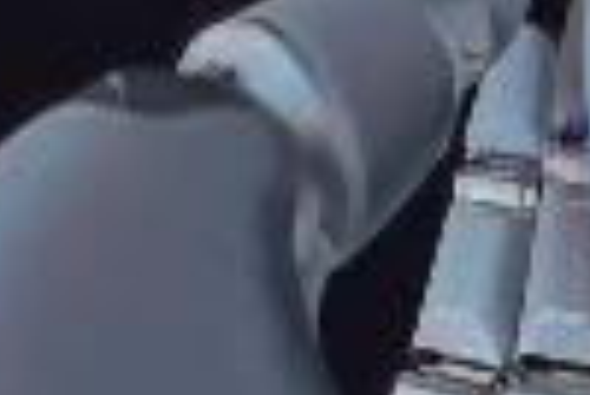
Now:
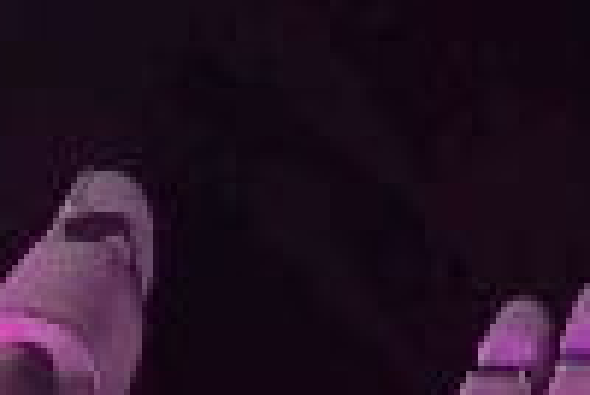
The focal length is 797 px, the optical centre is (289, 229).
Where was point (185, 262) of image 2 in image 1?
out of view
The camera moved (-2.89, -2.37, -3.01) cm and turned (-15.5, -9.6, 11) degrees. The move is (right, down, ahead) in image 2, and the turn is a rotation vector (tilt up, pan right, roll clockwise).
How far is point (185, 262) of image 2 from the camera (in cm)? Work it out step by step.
Same point in image 1: out of view, so can't triangulate
Depth ≈ 69.5 cm
